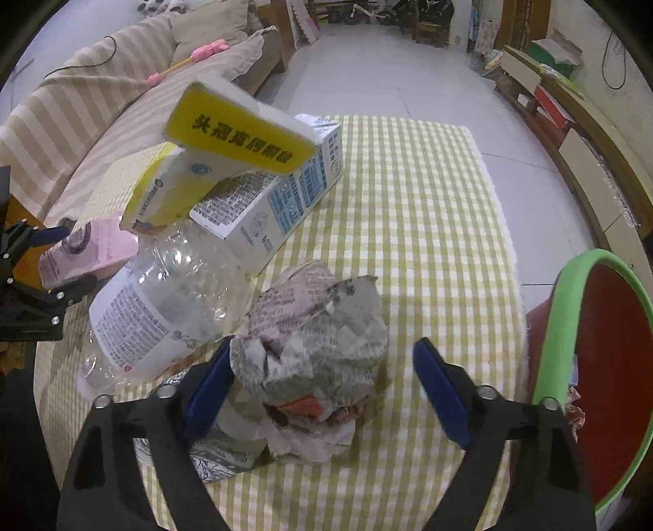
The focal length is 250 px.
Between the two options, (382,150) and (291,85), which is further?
(291,85)

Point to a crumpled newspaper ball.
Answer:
[318,327]

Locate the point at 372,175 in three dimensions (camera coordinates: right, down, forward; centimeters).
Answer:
(3.7, -8.0, 18.9)

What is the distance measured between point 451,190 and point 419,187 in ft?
0.093

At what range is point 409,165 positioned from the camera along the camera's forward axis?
0.626 ft

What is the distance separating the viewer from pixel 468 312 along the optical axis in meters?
0.136

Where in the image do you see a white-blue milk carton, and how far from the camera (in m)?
(278, 204), 0.136 m

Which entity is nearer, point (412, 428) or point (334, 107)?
point (412, 428)

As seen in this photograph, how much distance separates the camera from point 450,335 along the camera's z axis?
0.132 meters

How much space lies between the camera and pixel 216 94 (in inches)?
2.57

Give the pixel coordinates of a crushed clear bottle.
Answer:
(163,302)

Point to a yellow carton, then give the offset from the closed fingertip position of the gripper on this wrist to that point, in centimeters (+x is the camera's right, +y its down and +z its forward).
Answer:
[241,131], offset (-3.6, -9.5, -4.4)

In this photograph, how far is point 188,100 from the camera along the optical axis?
0.062 meters

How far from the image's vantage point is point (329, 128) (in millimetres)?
143

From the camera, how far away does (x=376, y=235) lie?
16.5 centimetres

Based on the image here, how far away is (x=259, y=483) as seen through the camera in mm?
105

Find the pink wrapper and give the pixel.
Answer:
(94, 249)

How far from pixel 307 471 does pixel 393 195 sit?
0.194 m

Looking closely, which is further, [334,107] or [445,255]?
[334,107]

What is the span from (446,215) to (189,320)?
0.586ft

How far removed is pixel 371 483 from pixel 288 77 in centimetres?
189.9

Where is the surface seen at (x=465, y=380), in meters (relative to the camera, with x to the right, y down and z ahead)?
(0.050, 0.038, 0.074)
